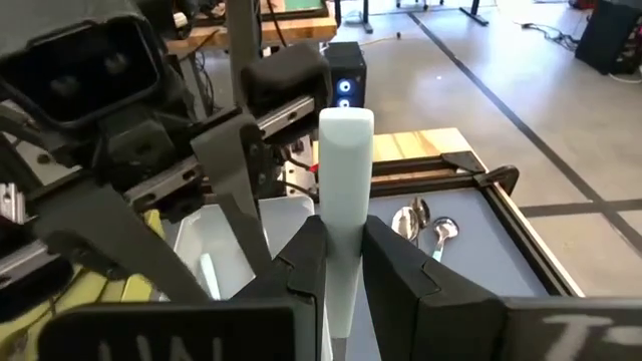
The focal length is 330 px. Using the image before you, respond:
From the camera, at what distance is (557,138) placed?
2.12 m

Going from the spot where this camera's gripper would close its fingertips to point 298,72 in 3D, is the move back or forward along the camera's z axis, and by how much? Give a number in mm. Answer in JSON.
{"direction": "forward", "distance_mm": 39}

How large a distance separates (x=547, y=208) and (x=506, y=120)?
902mm

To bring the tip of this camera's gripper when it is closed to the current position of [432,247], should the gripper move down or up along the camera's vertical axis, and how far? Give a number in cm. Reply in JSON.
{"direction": "down", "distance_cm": 7.8}

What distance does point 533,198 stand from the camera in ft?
5.66

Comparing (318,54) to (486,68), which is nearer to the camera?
(318,54)

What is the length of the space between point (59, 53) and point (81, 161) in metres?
0.04

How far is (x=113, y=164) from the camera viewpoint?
0.429ft

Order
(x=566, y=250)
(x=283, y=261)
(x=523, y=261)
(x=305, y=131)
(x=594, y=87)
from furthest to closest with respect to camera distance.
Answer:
(x=594, y=87) > (x=566, y=250) > (x=523, y=261) > (x=305, y=131) > (x=283, y=261)

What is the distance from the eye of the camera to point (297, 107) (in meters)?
0.17

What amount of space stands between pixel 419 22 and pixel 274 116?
15.508 ft

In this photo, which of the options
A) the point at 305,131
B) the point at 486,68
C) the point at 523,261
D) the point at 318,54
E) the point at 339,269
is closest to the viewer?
the point at 339,269

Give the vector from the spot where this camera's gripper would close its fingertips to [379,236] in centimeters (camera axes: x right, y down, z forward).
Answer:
(0.6, -0.4, -2.0)

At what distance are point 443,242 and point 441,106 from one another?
2312mm

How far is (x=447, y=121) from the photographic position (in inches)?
93.26

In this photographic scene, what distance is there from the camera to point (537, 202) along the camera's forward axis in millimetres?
1699

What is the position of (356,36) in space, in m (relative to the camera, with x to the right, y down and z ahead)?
(0.461, -1.762, 3.960)

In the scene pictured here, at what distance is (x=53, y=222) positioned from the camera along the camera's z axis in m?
0.11

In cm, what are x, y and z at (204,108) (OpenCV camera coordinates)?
(-55.6, -35.1, 157.8)

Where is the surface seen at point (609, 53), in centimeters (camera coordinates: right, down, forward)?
(242.9, -106.5, 269.5)

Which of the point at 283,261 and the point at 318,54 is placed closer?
the point at 283,261

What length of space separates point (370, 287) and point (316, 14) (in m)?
1.56

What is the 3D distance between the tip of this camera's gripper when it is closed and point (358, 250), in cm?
0.9

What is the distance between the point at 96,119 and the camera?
0.409 ft

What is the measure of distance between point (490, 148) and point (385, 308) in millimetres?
2282

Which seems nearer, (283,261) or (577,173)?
(283,261)

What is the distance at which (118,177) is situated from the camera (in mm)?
135
